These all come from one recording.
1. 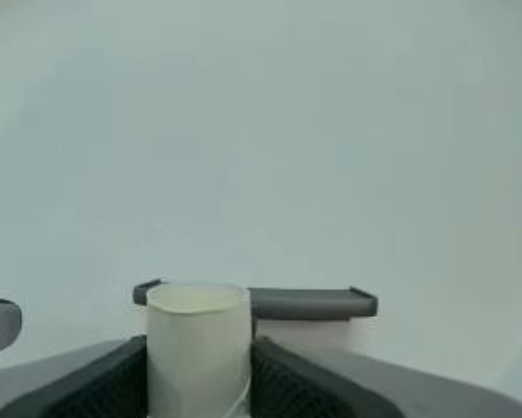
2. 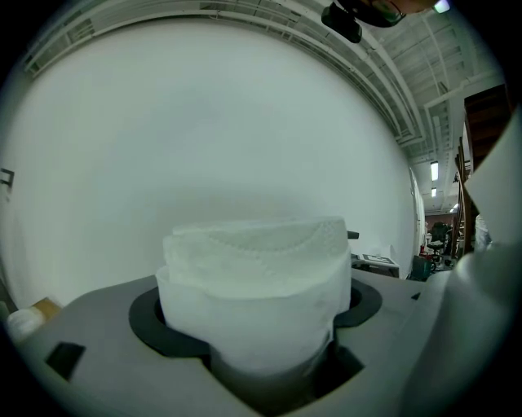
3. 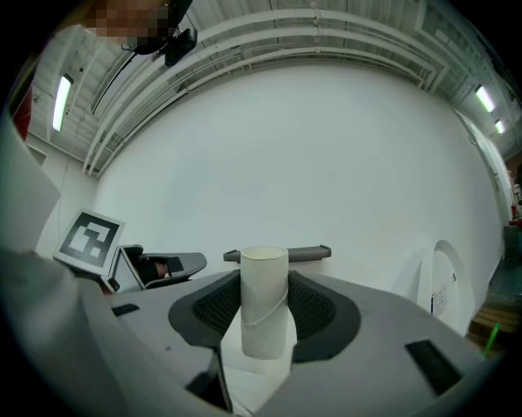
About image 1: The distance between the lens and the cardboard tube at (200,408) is 9cm.
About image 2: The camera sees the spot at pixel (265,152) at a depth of 35cm.
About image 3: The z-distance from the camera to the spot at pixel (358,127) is 45cm.
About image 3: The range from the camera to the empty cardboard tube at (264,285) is 9cm.
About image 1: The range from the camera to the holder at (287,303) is 31cm.
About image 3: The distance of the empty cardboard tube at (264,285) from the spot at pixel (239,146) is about 61cm.
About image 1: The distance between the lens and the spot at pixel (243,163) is 45cm.
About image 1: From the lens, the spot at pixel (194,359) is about 9cm away.
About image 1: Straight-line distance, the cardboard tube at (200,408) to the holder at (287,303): 23cm.
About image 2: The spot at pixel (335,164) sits 47cm from the camera.
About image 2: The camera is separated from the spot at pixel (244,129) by 34cm.
